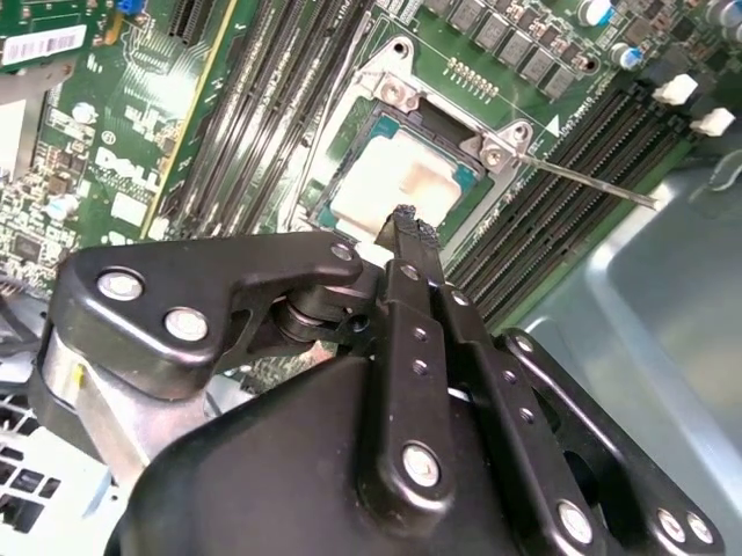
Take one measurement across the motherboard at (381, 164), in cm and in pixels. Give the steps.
Actual span ≈ 26.5 cm
Edge pixels: (29, 164), (676, 164)
Span in the image = 676 − 29 = 647 px
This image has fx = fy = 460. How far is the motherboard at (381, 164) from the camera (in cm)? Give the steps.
Depth = focal length × actual span ÷ span in the image = 460 × 26.5 ÷ 647 = 18.8 cm
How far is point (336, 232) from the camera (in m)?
0.201
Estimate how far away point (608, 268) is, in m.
0.200
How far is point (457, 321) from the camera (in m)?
0.114
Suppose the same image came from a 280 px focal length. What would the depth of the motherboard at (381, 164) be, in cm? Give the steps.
Depth = focal length × actual span ÷ span in the image = 280 × 26.5 ÷ 647 = 11.5 cm
